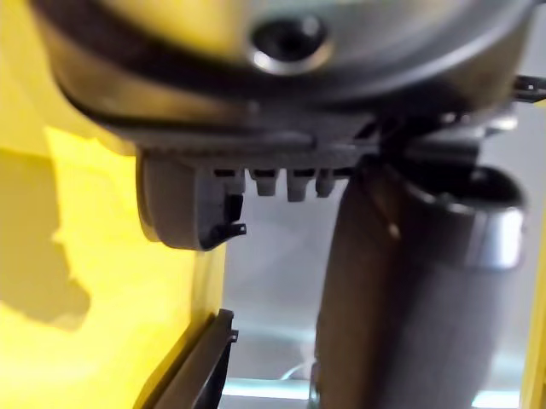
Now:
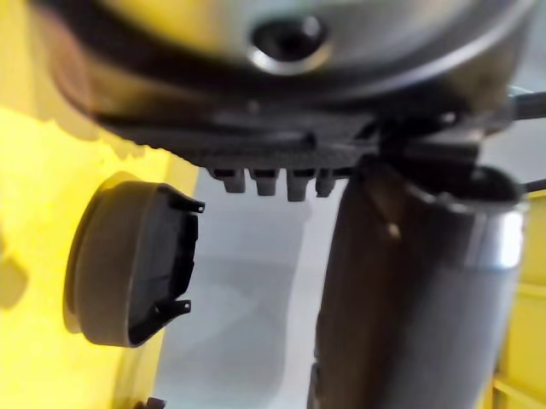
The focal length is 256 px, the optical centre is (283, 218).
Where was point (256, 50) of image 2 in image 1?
moved
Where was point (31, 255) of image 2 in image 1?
[103, 152]
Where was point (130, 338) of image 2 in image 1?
[201, 243]
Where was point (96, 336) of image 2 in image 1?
[172, 240]
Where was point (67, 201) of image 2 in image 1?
hidden
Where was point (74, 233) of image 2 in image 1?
hidden
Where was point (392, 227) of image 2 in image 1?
on the gripper
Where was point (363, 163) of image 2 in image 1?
on the gripper
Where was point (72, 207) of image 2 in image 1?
hidden
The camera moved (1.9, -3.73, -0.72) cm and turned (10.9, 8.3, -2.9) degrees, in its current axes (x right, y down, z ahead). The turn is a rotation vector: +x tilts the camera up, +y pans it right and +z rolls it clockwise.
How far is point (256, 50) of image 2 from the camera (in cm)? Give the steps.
Match in image 1: it moved, so can't triangulate
Depth by eye ≈ 4.3 cm
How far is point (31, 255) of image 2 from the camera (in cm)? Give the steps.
Match in image 1: (103, 152)
Lens distortion: small
Without the rotation = (103, 152) rotated by (-10.9, -8.3, 2.9) degrees = (52, 187)
Shift in y = 187 − 255 = -68 px
Pixels from centre = 187 − 218 = -31 px
Depth = (focal length × move down − pixels from centre × move ahead) ÷ shift = (256 × (-3.73) − (-31) × (-0.72)) ÷ (-68) = (-954.88 − 22.32) ÷ (-68) = -977.2 ÷ (-68) = 14.4 cm
